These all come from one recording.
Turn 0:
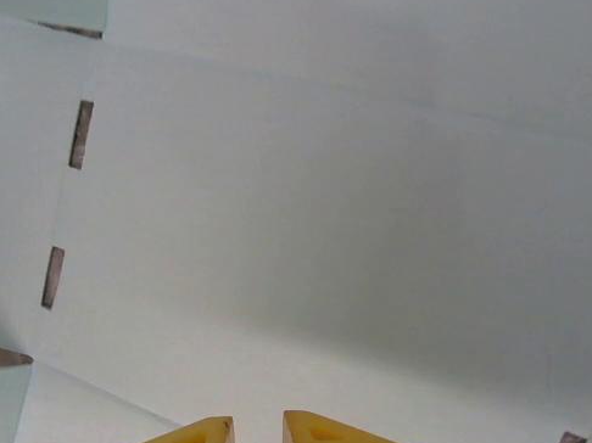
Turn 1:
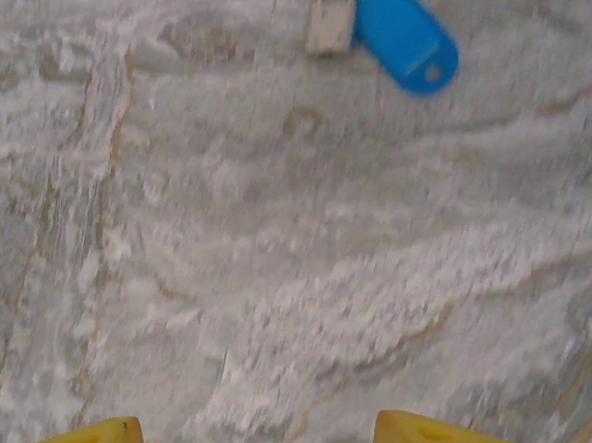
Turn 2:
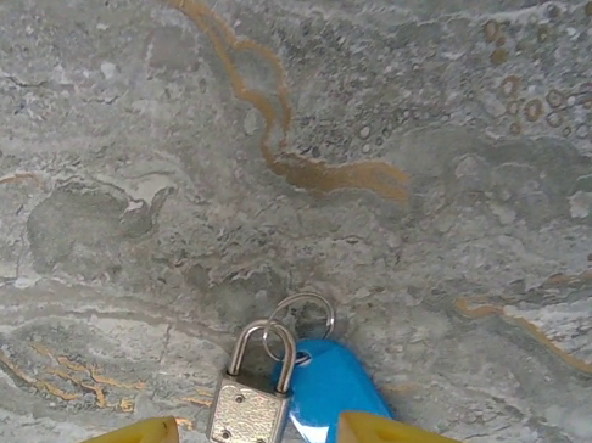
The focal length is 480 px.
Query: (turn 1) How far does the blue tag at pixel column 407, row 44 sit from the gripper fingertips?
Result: 140 mm
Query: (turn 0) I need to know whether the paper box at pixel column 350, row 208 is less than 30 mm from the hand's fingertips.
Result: No
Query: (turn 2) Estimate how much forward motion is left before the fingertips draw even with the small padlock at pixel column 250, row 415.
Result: 16 mm
